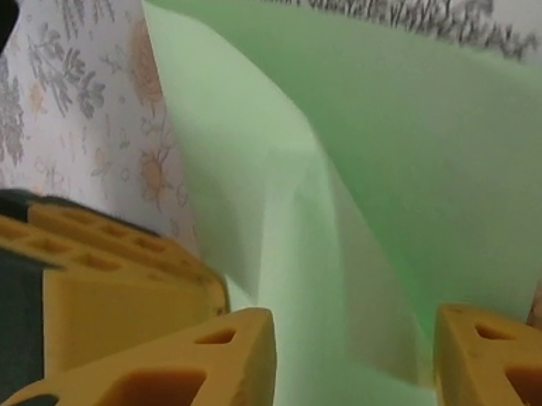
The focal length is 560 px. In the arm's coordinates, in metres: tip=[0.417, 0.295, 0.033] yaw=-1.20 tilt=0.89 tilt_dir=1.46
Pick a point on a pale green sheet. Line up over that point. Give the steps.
Pale green sheet: pixel (376, 168)
Going straight down, the gripper lands at: (397, 316)
Gap right in the picture ≈ -0.005 m
Gap up in the picture ≈ 0.027 m
Picture right, in the arm's axes = (cos(yaw), sin(yaw)) = (cos(-1.20), sin(-1.20)) = (0.362, -0.932)
Picture up, in the arm's axes = (-sin(yaw), cos(yaw)) = (0.932, 0.362)
Move = gap right × picture right + gap up × picture up = -0.005 × (0.362, -0.932) + 0.027 × (0.932, 0.362) = (0.023, 0.014) m
Target = tip + move = (0.417, 0.295) + (0.023, 0.014) = (0.440, 0.309) m
Length of the move = √(0.023² + 0.014²) = 0.027 m
Lined up before the move (within 0.02 m)? 0.027 ≥ 0.02, so no
